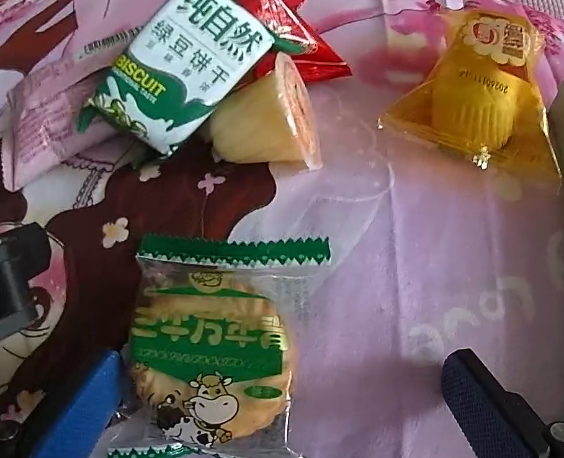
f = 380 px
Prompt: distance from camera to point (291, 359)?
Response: Approximately 10.2 cm.

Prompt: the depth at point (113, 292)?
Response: Somewhere near 13.0 cm.

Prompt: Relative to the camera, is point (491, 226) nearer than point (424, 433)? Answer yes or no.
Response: No.

